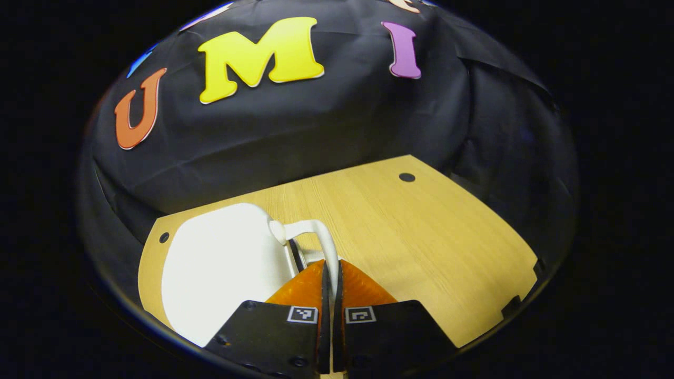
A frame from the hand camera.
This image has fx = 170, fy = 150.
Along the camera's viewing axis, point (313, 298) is 80 mm out.
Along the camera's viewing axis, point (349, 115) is 443 mm out.
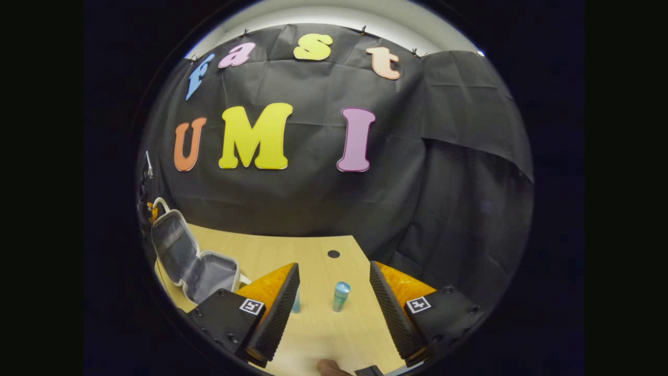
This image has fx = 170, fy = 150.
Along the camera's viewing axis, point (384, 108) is 664 mm out.
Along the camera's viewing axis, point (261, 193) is 715 mm out.
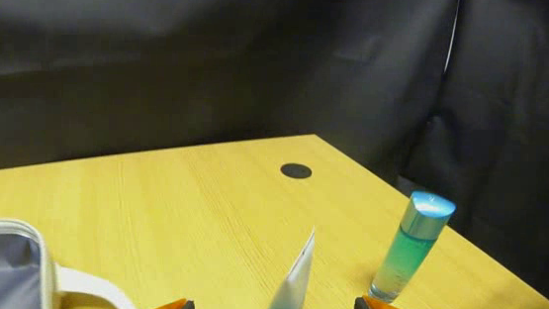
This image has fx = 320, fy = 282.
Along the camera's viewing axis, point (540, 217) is 556 mm out.
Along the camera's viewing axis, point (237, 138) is 579 mm out.
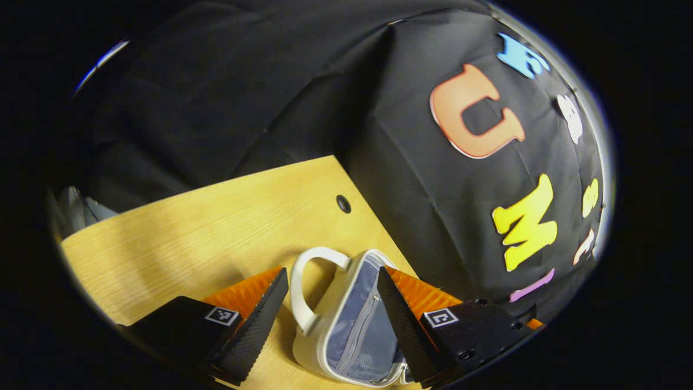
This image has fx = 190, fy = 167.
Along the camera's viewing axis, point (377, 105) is 472 mm out.
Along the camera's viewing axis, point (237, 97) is 387 mm out.
